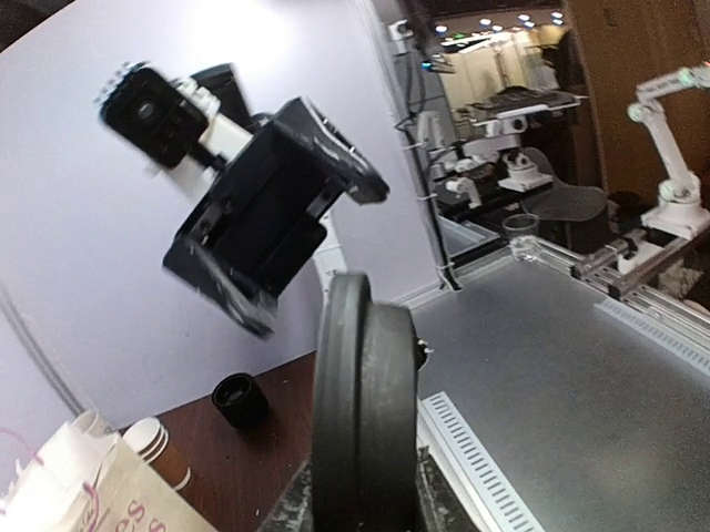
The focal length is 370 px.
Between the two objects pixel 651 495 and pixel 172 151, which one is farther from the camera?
pixel 651 495

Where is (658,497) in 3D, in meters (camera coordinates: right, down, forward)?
(0.325, 0.245, 0.276)

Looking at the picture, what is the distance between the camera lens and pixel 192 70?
0.598 meters

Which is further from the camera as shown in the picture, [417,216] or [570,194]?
[570,194]

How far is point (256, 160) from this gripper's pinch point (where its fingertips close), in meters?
0.153

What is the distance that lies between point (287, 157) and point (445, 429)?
449 millimetres

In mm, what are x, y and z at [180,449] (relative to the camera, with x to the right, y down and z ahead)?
(-368, 342, 624)

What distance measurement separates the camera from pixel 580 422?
16.37 inches

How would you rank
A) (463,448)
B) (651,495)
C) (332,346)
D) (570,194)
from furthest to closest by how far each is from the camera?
(570,194) > (463,448) > (651,495) > (332,346)

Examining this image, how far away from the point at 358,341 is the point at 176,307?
80.0cm

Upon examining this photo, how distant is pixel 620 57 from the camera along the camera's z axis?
180.9 cm

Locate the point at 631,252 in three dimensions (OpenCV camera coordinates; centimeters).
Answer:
(59.6, -5.6, 69.1)

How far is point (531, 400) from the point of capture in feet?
1.591

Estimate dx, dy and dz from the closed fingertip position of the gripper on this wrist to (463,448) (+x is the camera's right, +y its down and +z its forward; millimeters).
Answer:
(131, 180, 364)

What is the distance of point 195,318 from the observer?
30.44 inches

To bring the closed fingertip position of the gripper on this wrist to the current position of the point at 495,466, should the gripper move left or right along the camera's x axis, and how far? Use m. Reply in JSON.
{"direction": "right", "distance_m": 0.164}

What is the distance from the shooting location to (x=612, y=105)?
2075mm

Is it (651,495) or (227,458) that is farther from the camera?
(227,458)

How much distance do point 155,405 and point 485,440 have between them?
796mm

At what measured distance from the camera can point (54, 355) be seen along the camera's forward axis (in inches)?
27.96

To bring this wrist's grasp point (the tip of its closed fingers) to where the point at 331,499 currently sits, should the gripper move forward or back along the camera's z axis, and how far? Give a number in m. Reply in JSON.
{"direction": "back", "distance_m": 0.034}

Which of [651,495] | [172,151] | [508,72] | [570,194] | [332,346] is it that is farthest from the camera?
[508,72]

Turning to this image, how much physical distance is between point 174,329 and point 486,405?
0.670 m

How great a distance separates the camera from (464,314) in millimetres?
739

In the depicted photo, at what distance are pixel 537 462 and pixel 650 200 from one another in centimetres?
258.7

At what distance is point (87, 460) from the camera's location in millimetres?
237

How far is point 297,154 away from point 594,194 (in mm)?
1632
